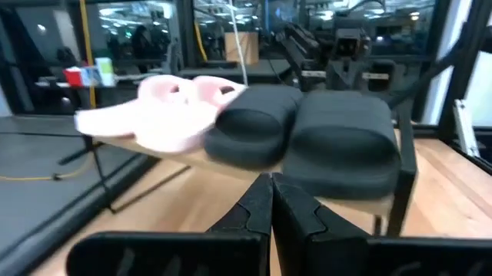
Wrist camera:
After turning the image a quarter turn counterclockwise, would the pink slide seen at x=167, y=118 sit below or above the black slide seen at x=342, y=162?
below

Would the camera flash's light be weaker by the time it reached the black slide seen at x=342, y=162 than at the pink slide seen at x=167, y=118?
no

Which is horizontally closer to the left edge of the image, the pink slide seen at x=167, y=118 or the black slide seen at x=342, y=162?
the pink slide

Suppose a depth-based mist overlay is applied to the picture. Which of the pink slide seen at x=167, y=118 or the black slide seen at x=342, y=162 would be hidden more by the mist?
the pink slide

